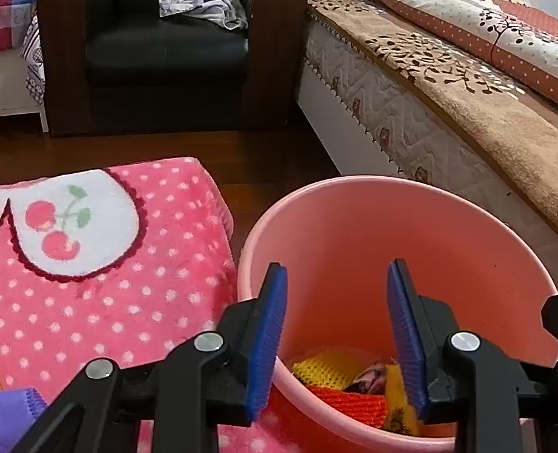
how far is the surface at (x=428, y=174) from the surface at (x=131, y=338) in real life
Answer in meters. 0.584
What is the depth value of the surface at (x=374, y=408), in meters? 0.296
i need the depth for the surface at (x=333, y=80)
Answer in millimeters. 986
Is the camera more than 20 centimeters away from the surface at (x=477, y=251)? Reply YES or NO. YES
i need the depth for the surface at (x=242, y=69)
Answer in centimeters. 113.4
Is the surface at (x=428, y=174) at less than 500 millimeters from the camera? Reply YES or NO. NO
